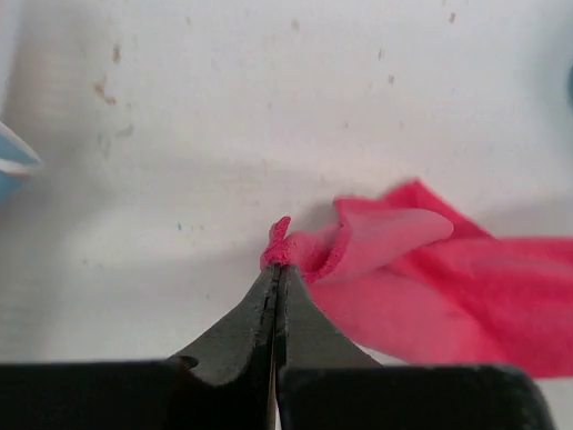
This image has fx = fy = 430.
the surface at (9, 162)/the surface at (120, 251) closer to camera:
the surface at (9, 162)
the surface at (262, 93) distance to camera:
0.390 m
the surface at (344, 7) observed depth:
0.414 m
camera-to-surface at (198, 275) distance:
0.370 m
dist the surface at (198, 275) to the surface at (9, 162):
0.176 m
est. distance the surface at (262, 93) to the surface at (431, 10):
0.208 m
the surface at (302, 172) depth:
0.395 m
